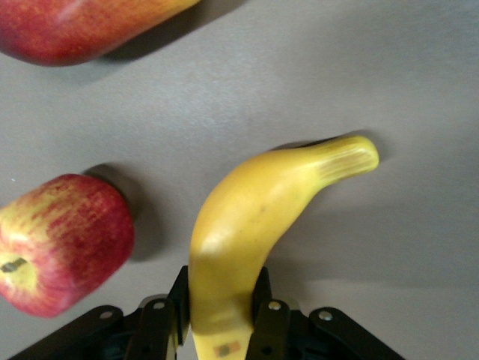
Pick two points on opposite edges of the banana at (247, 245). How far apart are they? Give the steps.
Real size ≈ 10.2 cm
Opposite edges: (191, 327), (318, 144)
Size in the image = √((318 - 191)² + (327 - 144)²) = 223 px
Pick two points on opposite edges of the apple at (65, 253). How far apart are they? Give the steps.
Real size ≈ 5.9 cm
Opposite edges: (28, 192), (90, 292)
Size in the image = √((90 - 28)² + (292 - 192)²) = 118 px
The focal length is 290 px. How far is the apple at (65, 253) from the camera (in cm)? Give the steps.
Depth = focal length × real size / size in the image = 290 × 5.9 / 118 = 14.5 cm
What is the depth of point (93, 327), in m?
0.102
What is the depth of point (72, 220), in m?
0.141
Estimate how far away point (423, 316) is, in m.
0.153
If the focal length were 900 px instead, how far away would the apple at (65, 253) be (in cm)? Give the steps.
Depth = focal length × real size / size in the image = 900 × 5.9 / 118 = 45.0 cm
